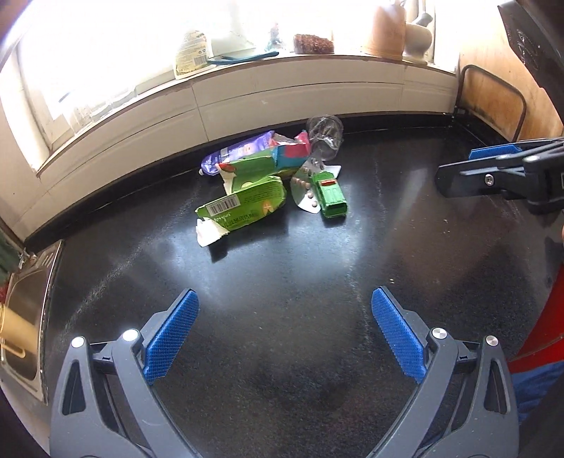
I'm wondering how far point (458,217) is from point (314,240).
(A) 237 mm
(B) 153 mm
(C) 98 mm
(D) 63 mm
A
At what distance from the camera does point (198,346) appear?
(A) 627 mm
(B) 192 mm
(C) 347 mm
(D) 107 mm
B
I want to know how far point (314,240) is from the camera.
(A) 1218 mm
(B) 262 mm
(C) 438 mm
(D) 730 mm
B
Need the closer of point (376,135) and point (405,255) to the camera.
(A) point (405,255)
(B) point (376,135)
A
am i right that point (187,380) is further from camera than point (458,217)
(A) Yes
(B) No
B
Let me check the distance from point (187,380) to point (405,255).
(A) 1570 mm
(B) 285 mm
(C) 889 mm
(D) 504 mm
B
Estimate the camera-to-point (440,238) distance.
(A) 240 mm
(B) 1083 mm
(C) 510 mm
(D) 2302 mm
A
